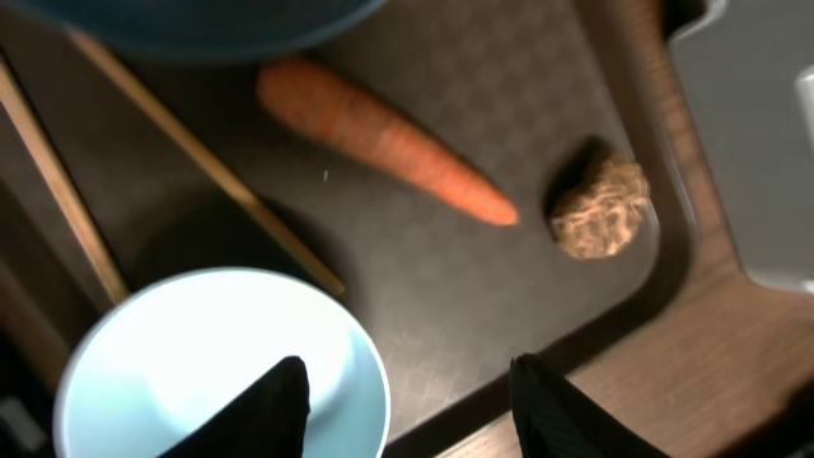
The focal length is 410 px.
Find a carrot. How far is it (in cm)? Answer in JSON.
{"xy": [380, 140], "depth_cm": 17.6}
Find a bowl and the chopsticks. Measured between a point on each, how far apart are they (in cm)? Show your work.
Bowl: pixel (191, 369), depth: about 18.9 cm
Chopsticks: pixel (204, 166), depth: about 18.6 cm
Offset across the image: about 9.4 cm
Depth offset = 18.9 - 18.6 = 0.3 cm
Distance = sqrt(offset across the image^2 + depth offset^2) = sqrt(9.4^2 + 0.3^2) = 9.4 cm
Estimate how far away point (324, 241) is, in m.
0.201
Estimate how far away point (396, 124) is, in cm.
17.8
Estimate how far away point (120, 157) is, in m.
0.179
